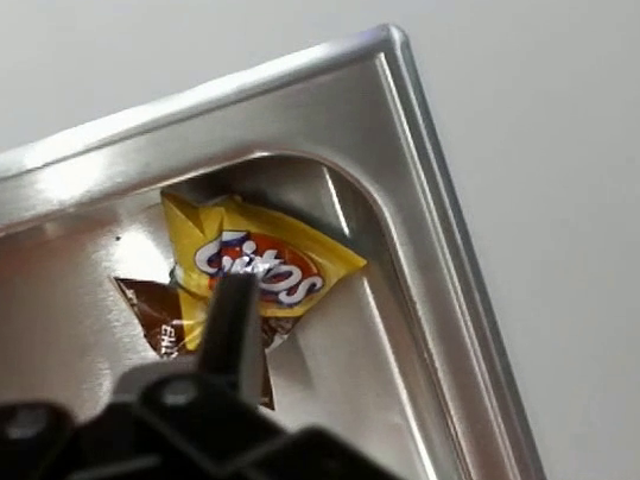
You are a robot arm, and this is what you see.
**Question:** If you measured from the camera, would point (470, 333) or point (88, 234) be closer?
**Answer:** point (470, 333)

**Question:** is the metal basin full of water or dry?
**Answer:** no water in it, looks dry

**Question:** What distance separates the sink @ (115, 130) from the camera, in millimetres?
**Answer:** 379 millimeters

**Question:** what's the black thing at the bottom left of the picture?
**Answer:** the robot's gripper

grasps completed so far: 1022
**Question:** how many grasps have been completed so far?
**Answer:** 1022 grasps have been completed so far.

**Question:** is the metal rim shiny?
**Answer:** yes, it's shiny and catches the light.

